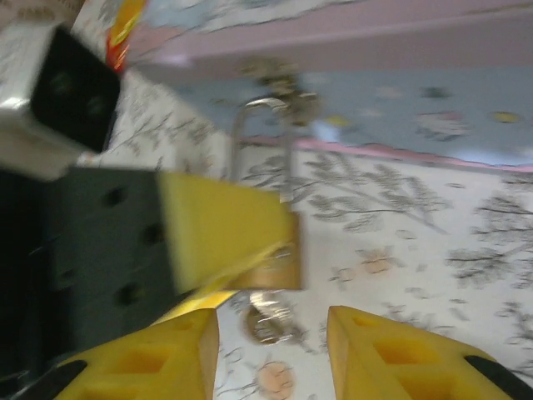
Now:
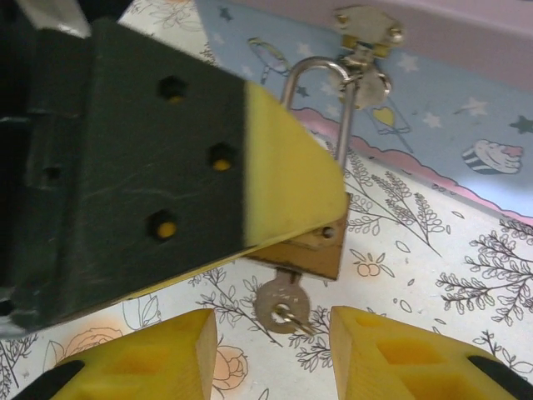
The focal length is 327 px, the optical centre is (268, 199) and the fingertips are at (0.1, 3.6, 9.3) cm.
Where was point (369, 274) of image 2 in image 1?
[380, 270]
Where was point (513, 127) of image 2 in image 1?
[426, 98]
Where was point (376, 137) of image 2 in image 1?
[344, 138]
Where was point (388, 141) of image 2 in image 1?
[355, 138]
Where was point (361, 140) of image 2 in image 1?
[337, 144]
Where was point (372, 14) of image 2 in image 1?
[258, 60]
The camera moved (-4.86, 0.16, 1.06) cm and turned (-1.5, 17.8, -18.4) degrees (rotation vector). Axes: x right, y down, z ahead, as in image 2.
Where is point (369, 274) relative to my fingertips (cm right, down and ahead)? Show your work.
In image 1: (380, 270)
Lens distortion: small
Corrected for the turn = (380, 270) rotated by (1.5, -17.8, 18.4) degrees = (251, 273)
Parallax in x = 251 − 369 = -118 px
Pixels from centre = 251 − 268 = -17 px
Depth = (focal length × move right − pixels from centre × move ahead) / parallax = (327 × (-4.86) − (-17) × 1.06) / (-118) = (-1589.22 − (-18.02)) / (-118) = -1571.2 / (-118) = 13.3 cm
Right of the camera = (x − centre x) × depth / focal length = (369 − 268) × 13.3 / 327 = 4.1 cm
Down from the camera = (y − centre y) × depth / focal length = (274 − 199) × 13.3 / 327 = 3.1 cm
Offset = (right, down, depth) − fingertips = (4.1, 3.1, 13.3) − (0.1, 3.6, 9.3) = (4.0, -0.5, 4.0) cm
Between the fingers? no
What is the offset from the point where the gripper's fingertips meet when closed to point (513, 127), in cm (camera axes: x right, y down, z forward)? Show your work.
In image 1: (426, 98)
Lens distortion: small
Corrected for the turn = (426, 98) rotated by (1.5, -17.8, 18.4) degrees = (338, 134)
Parallax in x = 338 − 513 = -175 px
Pixels from centre = 338 − 268 = 70 px
Depth = (focal length × move right − pixels from centre × move ahead) / parallax = (327 × (-4.86) − 70 × 1.06) / (-175) = (-1589.22 − 74.2) / (-175) = -1663.42 / (-175) = 9.5 cm
Right of the camera = (x − centre x) × depth / focal length = (513 − 268) × 9.5 / 327 = 7.1 cm
Down from the camera = (y − centre y) × depth / focal length = (127 − 199) × 9.5 / 327 = -2.1 cm
Offset = (right, down, depth) − fingertips = (7.1, -2.1, 9.5) − (0.1, 3.6, 9.3) = (7.0, -5.7, 0.2) cm
Between the fingers? no
